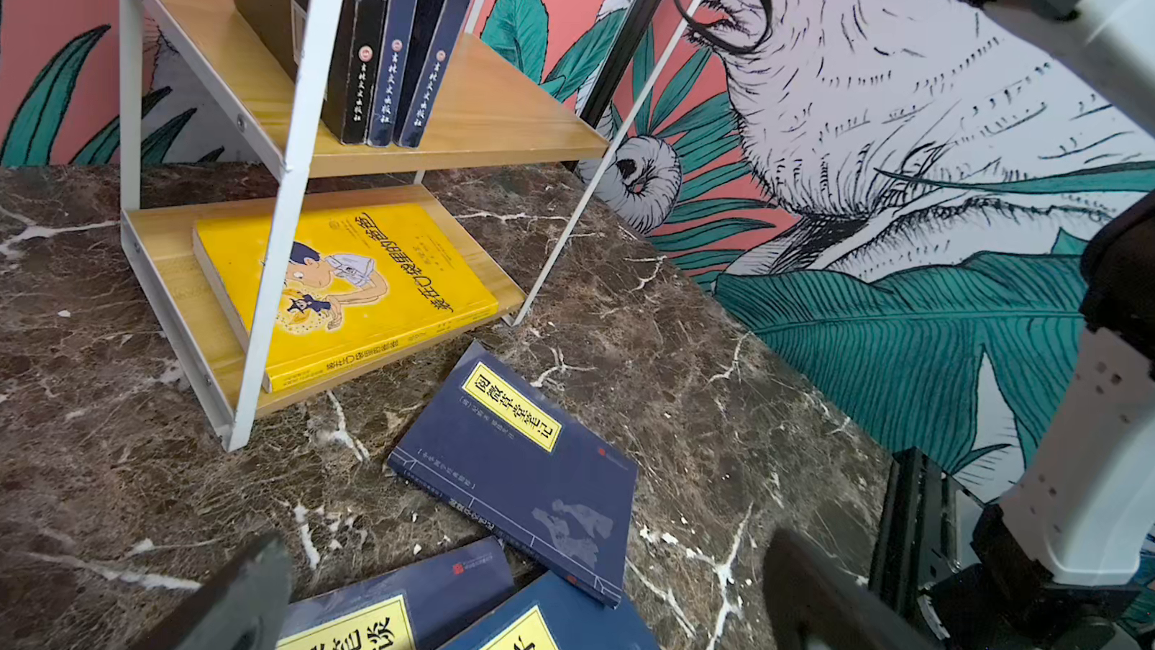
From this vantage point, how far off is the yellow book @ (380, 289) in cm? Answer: The yellow book @ (380, 289) lies at roughly 40.8 centimeters from the camera.
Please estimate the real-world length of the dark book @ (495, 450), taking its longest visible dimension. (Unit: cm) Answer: A ruler laid along the dark book @ (495, 450) would read about 18.4 centimeters.
